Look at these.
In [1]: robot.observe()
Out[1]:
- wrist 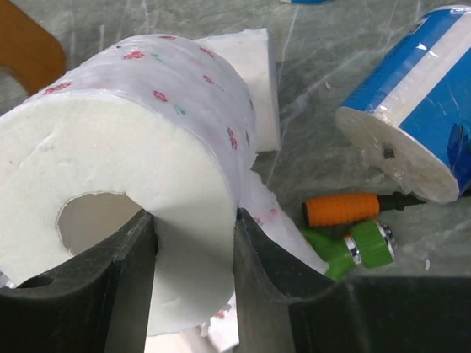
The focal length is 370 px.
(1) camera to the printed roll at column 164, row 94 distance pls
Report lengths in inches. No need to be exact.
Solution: 5
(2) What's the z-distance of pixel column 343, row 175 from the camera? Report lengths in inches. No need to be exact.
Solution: 14
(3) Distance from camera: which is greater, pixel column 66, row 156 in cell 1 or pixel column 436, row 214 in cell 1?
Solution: pixel column 436, row 214 in cell 1
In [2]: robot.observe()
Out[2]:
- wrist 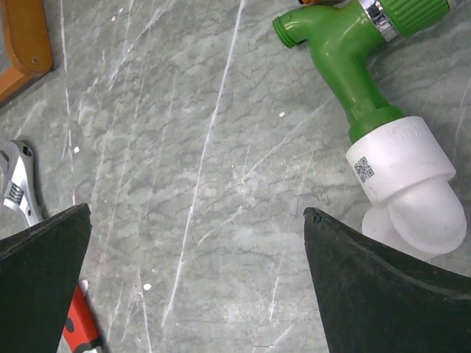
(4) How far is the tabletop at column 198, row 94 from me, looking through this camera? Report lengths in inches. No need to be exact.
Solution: 10
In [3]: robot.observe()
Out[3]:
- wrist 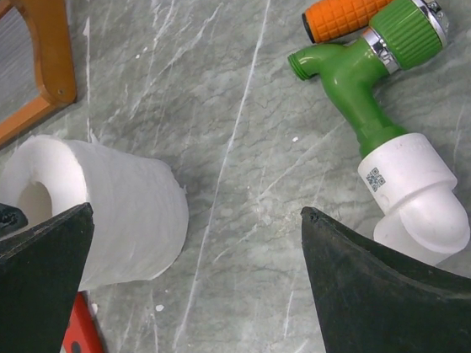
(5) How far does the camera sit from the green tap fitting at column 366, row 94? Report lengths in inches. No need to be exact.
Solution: 8
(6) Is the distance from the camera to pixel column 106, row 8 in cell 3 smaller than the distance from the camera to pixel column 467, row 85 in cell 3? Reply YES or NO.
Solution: NO
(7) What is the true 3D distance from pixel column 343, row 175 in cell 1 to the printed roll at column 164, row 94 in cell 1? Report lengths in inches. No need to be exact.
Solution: 10
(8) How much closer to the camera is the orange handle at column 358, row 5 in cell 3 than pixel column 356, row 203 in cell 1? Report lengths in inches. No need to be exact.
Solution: 4
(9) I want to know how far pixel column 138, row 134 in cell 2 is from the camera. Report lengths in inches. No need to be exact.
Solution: 12
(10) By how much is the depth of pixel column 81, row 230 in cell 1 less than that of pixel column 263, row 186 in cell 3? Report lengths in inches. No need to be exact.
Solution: 5
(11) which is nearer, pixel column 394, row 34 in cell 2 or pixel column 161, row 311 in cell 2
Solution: pixel column 394, row 34 in cell 2
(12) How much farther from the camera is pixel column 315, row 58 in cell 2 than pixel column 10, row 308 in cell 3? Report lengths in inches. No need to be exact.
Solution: 4
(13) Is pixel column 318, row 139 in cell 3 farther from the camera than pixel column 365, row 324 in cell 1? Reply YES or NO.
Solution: YES
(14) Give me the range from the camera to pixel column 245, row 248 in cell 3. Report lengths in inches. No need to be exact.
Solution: 11
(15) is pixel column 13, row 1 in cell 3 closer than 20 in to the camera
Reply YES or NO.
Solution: YES
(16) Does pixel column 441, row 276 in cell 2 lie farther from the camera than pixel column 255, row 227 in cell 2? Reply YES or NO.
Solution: NO
